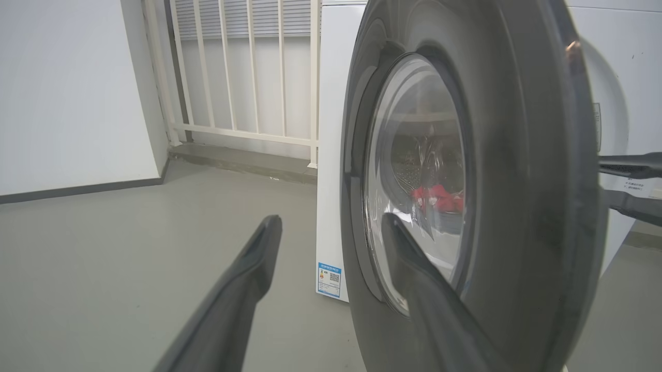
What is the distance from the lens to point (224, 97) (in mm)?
1617

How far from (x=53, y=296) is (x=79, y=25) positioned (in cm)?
122.1

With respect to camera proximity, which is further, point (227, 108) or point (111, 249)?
point (227, 108)

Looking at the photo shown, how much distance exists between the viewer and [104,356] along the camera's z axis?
56.3cm

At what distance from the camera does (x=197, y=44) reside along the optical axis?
5.010 ft

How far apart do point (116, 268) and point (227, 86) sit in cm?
119.9

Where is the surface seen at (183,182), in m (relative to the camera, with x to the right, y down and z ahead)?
(-0.924, -0.117, 1.573)

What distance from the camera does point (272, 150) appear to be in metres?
1.776

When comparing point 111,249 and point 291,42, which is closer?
point 111,249

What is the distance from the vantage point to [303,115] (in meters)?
1.504

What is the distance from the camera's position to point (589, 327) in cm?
66.3

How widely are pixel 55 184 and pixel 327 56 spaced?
172.2cm

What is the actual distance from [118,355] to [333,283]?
54.1 cm

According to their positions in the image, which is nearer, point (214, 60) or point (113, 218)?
point (113, 218)

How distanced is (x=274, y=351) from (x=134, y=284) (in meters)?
0.521

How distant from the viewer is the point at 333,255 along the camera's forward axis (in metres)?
0.671

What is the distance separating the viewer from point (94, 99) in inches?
48.46

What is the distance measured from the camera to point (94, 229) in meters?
1.052

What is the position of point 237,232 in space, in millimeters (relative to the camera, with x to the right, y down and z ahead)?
(-400, 138, 1081)

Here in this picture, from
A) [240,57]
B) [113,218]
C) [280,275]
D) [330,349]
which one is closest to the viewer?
[330,349]

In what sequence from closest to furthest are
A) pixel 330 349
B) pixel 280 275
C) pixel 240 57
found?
pixel 330 349, pixel 280 275, pixel 240 57

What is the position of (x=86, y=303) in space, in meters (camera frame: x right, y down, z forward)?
(-0.710, 0.297, 0.699)

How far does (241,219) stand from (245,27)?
1076 millimetres
